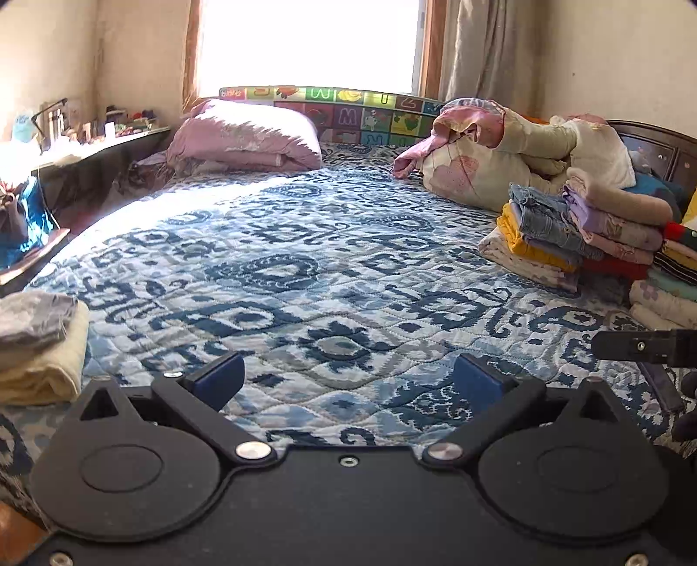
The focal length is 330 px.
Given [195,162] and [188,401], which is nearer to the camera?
[188,401]

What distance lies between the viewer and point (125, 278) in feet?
1.699

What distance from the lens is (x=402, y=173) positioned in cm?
140.4

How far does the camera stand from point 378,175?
1430 millimetres

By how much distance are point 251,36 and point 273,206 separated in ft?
4.708

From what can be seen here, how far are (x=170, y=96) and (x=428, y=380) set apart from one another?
6.910ft

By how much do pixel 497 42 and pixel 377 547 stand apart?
222.6 centimetres

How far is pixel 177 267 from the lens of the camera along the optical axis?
0.572 m

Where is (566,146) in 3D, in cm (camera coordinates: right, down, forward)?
(79.1, -49.1, 92.0)

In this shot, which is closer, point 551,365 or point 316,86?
point 551,365

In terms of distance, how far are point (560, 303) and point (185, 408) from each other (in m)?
0.692

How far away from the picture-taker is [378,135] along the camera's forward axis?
1.815 m

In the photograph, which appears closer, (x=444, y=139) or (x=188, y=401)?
(x=188, y=401)

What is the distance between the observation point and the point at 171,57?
4.652 ft

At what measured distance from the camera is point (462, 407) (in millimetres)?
351

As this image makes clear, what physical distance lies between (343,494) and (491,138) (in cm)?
105.8

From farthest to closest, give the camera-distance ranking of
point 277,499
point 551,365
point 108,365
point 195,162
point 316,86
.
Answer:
1. point 316,86
2. point 195,162
3. point 551,365
4. point 108,365
5. point 277,499

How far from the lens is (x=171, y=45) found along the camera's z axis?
1.378 metres

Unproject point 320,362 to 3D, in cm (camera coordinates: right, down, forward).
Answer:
(-3.6, 10.2, 39.4)

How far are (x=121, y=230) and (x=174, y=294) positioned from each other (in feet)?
1.289

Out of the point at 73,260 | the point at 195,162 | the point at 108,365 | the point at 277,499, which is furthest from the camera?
the point at 195,162

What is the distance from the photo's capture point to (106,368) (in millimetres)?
324

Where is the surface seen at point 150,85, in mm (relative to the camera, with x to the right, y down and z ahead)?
(-1263, -1236, 1481)
